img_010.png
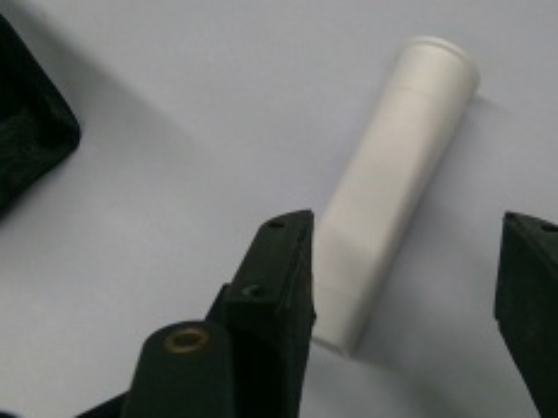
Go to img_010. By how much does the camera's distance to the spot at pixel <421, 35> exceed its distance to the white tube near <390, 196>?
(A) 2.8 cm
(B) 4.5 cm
(B)
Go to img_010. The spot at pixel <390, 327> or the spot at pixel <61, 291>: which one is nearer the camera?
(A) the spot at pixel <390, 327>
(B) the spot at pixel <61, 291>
(A)
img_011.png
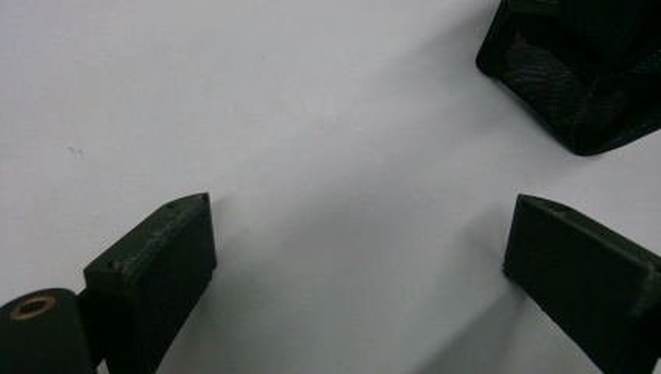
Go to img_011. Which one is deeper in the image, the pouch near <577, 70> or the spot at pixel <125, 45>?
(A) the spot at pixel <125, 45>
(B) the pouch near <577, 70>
(A)
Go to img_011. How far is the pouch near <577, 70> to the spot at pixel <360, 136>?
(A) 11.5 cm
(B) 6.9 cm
(B)
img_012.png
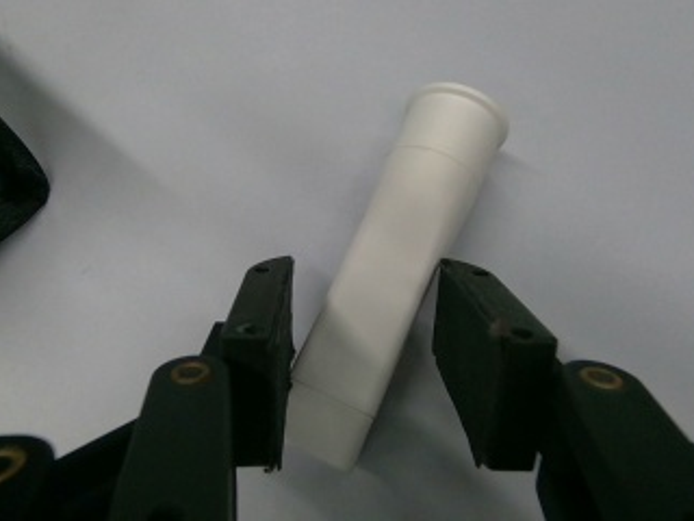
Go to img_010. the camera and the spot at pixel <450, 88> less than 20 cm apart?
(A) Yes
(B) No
(A)
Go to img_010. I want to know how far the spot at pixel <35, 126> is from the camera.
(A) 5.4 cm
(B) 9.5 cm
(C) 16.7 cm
(C)
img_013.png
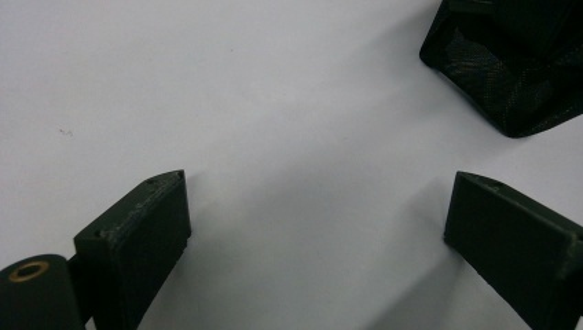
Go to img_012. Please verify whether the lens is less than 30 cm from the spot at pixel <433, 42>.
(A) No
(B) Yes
(B)
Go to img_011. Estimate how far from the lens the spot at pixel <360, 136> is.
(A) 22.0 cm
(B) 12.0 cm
(B)
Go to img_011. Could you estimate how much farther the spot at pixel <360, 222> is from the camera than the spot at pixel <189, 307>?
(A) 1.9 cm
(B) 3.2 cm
(B)
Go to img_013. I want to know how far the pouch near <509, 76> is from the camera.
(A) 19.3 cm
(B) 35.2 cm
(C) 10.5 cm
(C)
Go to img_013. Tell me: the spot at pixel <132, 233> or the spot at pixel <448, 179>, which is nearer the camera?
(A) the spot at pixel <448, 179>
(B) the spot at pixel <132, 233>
(B)
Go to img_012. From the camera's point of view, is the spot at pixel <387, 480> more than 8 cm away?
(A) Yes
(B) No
(A)
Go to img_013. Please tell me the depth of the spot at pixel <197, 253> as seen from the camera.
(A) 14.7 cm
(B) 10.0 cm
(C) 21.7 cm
(B)
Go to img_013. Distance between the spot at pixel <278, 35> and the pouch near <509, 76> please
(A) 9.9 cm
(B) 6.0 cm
(A)
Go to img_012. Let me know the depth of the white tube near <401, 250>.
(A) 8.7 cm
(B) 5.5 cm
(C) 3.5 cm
(A)
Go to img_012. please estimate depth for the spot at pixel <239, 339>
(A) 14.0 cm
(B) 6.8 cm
(B)
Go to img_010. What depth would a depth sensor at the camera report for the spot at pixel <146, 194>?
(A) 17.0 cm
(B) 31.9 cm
(A)
